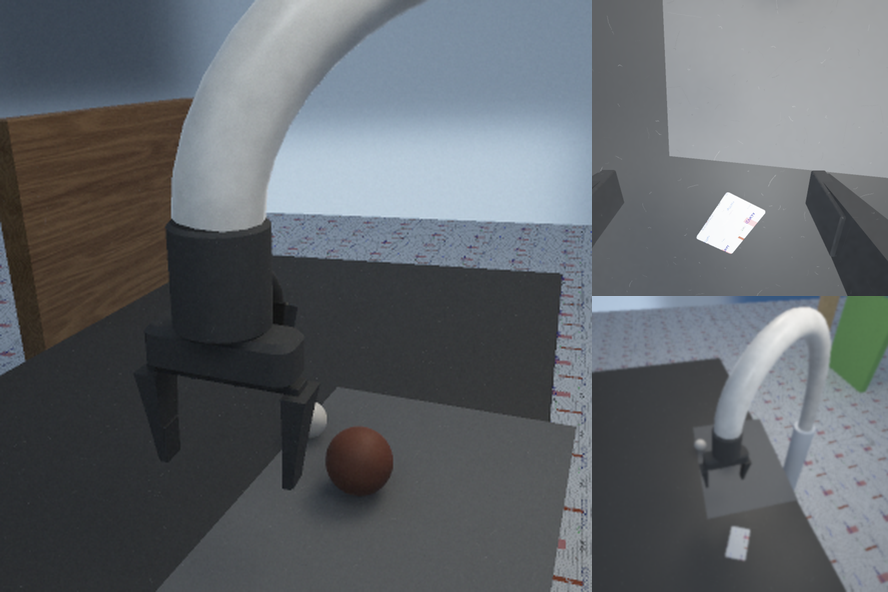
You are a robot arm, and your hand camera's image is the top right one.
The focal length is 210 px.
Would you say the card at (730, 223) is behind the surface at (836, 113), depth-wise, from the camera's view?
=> Yes.
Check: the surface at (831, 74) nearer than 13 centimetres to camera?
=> No.
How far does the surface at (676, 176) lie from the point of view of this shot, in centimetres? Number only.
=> 23.8
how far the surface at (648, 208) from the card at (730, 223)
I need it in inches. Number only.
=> 4.1
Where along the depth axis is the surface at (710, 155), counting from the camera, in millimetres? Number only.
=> 226
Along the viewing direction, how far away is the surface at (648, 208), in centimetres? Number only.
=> 25.7
